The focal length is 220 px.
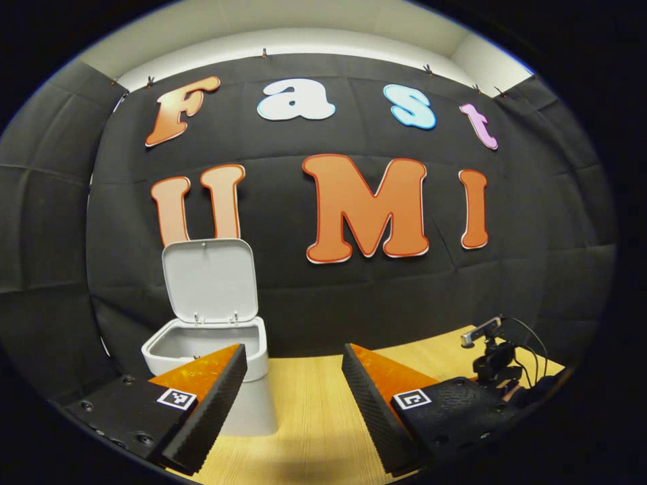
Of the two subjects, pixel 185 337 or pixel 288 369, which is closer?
pixel 185 337

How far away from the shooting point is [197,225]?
0.561 m

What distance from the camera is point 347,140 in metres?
0.575

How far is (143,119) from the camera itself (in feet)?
1.583

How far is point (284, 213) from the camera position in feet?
1.886

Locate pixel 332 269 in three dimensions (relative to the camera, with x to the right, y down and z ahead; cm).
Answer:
(2.7, 8.6, 61.1)

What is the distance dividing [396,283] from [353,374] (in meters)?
0.576

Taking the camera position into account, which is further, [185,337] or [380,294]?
[380,294]

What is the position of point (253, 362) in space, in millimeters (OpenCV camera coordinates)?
(-100, 207, 267)

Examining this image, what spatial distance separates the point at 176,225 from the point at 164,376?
62.4cm

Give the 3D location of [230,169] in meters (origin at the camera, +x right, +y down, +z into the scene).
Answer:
(-0.255, -0.237, 0.531)

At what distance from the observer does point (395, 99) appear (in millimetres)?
567

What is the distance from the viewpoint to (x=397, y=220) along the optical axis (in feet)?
1.980

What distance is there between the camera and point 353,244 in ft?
1.985

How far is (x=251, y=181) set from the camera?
0.550m

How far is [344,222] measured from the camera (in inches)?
23.24

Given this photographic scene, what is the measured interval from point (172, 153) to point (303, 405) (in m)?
0.944

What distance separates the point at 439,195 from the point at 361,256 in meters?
0.342

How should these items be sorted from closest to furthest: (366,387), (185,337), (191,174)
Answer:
(366,387) < (185,337) < (191,174)

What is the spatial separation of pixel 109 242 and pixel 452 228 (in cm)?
116.6

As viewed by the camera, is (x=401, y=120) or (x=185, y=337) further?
(x=401, y=120)

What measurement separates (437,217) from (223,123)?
0.753 meters

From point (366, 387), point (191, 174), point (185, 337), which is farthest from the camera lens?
point (191, 174)
